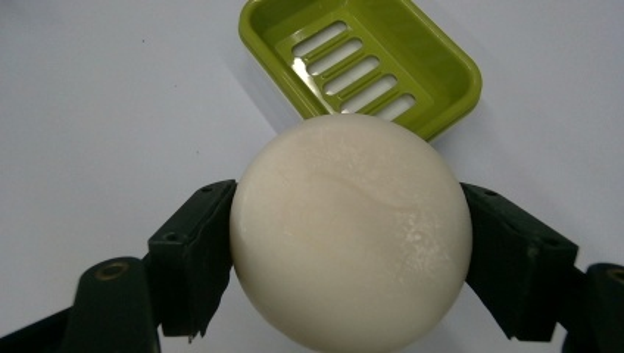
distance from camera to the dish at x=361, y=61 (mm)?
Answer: 206
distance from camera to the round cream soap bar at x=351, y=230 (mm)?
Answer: 73
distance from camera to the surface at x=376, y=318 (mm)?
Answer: 69
